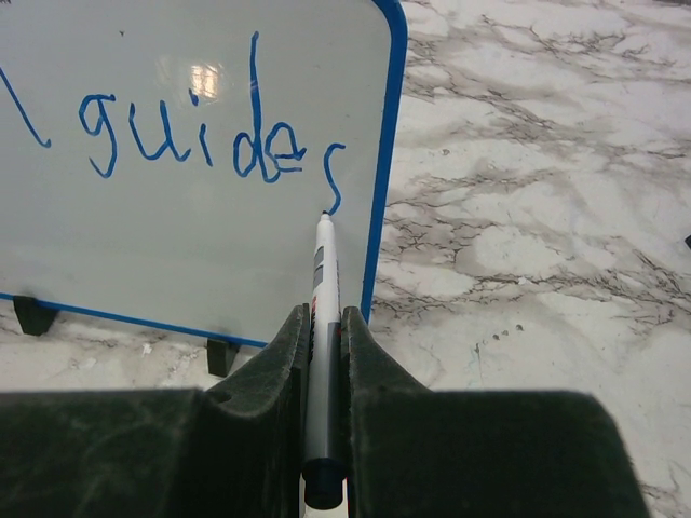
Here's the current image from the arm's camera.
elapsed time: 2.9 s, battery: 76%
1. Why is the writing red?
It isn't red; it's blue.
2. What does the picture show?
A black gripper holds a white marker against a whiteboard with blue handwriting, on a marble-patterned surface.
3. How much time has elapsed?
2.9 s
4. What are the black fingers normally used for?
They are used to grip and hold objects.
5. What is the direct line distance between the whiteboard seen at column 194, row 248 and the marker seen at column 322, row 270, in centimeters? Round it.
10
